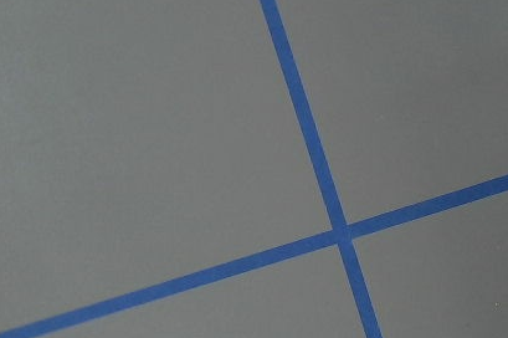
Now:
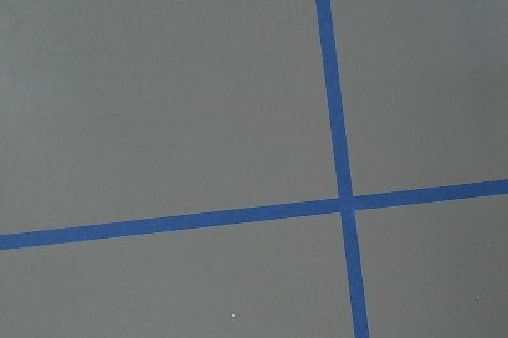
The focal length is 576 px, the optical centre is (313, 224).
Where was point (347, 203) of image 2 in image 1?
[342, 233]
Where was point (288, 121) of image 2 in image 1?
[266, 160]
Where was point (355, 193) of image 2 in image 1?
[349, 221]
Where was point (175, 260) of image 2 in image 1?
[181, 323]
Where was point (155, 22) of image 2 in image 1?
[113, 88]
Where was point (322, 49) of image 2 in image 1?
[286, 79]
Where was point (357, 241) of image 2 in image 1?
[359, 270]
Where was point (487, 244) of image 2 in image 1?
[496, 247]
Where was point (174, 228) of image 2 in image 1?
[173, 291]
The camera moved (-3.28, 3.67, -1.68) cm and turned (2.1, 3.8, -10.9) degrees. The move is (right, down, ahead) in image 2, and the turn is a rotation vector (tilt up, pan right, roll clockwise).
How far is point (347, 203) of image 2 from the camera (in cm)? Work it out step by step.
Match in image 1: (342, 233)
Lens distortion: small
Corrected for the turn = (342, 233) rotated by (-2.1, -3.8, 10.9) degrees = (300, 256)
Shift in y = 256 - 203 = 53 px
Pixels from centre = 256 - 224 = 32 px
Depth = (focal length * move down - pixels from centre * move ahead) / shift = (576 * 3.67 - 32 * (-1.68)) / 53 = (2113.92 - (-53.76)) / 53 = 2167.68 / 53 = 40.9 cm
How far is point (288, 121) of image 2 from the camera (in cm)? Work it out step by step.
Match in image 1: (266, 160)
Lens distortion: small
Corrected for the turn = (266, 160) rotated by (-2.1, -3.8, 10.9) degrees = (239, 169)
Shift in x = 239 - 288 = -49 px
Pixels from centre = 239 - 313 = -74 px
Depth = (focal length * move right - pixels from centre * move ahead) / shift = (576 * (-3.28) - (-74) * (-1.68)) / (-49) = (-1889.28 - 124.32) / (-49) = -2013.6 / (-49) = 41.1 cm
